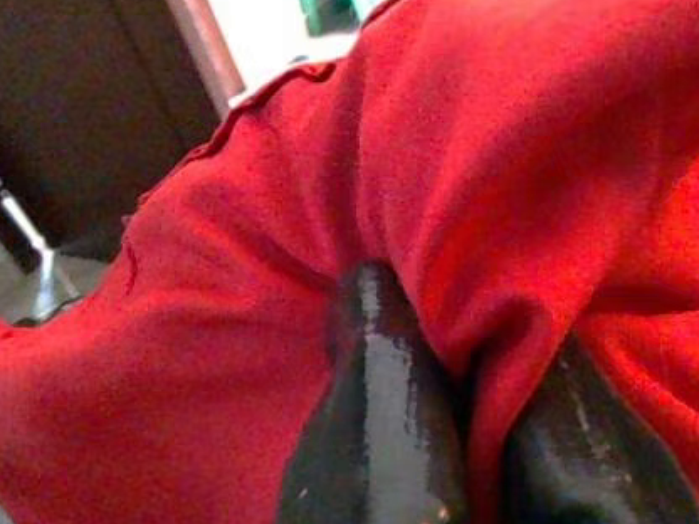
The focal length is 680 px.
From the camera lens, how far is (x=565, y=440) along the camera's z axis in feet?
0.19

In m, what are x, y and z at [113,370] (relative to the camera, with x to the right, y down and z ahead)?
(-0.041, 0.019, 0.120)

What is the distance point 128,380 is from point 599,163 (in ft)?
0.29

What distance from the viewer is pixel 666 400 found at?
94mm

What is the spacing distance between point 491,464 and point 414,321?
1.7 cm

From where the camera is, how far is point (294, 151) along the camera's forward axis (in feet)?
0.36

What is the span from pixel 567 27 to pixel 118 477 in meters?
0.10

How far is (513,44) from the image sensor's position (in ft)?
0.22

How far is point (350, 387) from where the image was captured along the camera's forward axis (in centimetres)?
6.4

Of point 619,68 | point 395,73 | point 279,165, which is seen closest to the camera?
point 619,68

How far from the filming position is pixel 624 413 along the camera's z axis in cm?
6.0

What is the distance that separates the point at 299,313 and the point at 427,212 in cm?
4.9

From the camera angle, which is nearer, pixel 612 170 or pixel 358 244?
pixel 612 170

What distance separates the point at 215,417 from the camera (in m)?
0.12

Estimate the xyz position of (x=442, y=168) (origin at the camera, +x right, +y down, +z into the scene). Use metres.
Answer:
(0.009, -0.009, 0.068)

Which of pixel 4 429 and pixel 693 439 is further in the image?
pixel 4 429

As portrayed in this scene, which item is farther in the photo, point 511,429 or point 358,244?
point 358,244

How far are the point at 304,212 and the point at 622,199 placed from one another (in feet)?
0.18

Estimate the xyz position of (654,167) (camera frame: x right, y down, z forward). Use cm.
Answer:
(3.1, -1.0, 6.9)

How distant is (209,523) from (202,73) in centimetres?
102.6

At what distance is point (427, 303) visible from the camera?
0.226 ft

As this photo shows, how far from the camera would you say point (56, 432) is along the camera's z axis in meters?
0.12

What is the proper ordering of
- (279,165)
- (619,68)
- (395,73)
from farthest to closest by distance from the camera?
(279,165) → (395,73) → (619,68)
